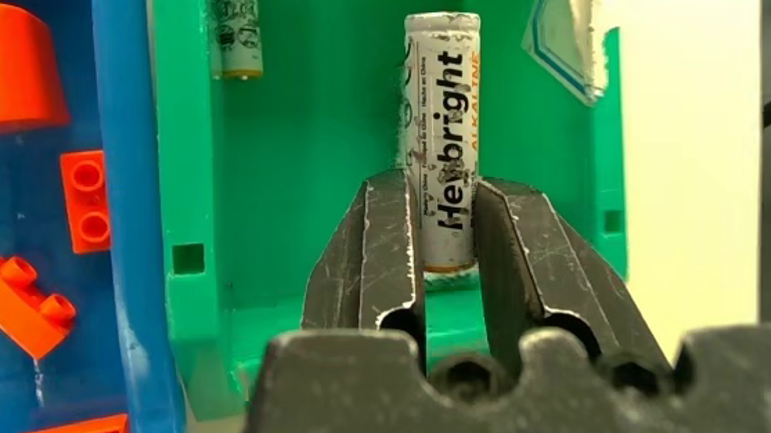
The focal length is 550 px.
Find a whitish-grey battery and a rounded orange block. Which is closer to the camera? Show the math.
Whitish-grey battery: pixel (442, 65), depth ≈ 9.9 cm
Rounded orange block: pixel (14, 90), depth ≈ 15.1 cm
Depths: 9.9 < 15.1
Answer: whitish-grey battery
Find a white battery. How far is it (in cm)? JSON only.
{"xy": [236, 0], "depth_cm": 18.4}
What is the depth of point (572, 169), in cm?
17.7
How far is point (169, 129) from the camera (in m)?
0.125
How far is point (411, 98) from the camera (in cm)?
10.1
